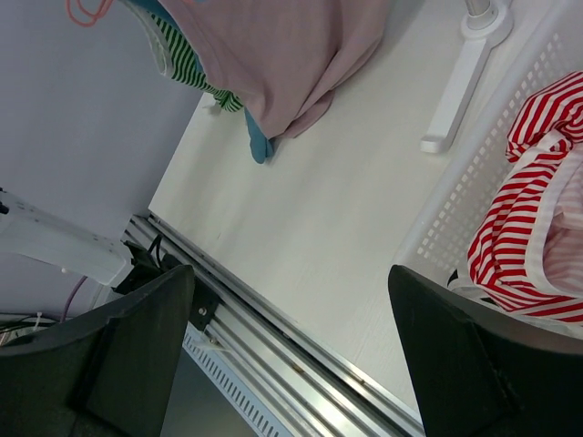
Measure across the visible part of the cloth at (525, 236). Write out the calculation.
Real size ~ 19.3 cm
Opposite edges: (525, 103), (525, 315)
Apparent size = 315 - 103 = 212 px
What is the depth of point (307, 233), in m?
0.557
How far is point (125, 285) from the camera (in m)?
0.563
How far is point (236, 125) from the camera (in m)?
0.741
